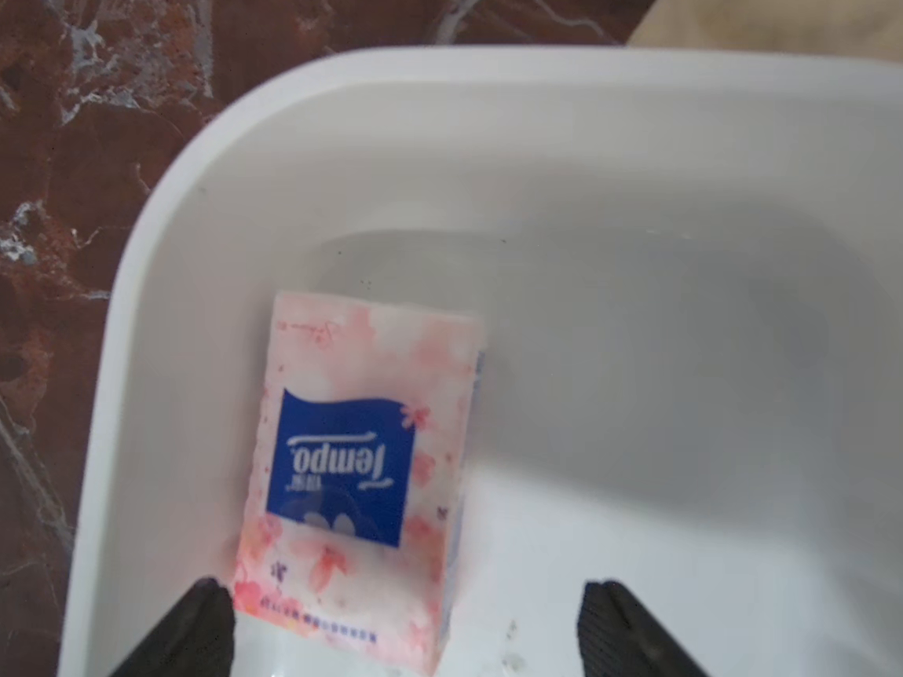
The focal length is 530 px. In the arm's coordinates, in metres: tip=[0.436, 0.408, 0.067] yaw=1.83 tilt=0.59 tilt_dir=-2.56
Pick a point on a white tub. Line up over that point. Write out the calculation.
White tub: at (822, 287)
Going straight down, the gripper lands at: (426, 557)
Gap right in the image ≈ 0.091 m
Gap up in the image ≈ 0.055 m
Image right, in the arm's axes = (cos(yaw), sin(yaw)) = (cos(1.83), sin(1.83)) = (-0.256, 0.967)
Image up, in the arm's axes = (-sin(yaw), cos(yaw)) = (-0.967, -0.256)
Move = gap right * image right + gap up * image up = 0.091 * (-0.256, 0.967) + 0.055 * (-0.967, -0.256) = (-0.076, 0.074) m
New position = tip + move = (0.436, 0.408) + (-0.076, 0.074) = (0.360, 0.482) m
Length of the move = sqrt((-0.076)^2 + 0.074^2) = 0.106 m
Already lined up (within 0.02 m)? 0.106 >= 0.02, so no
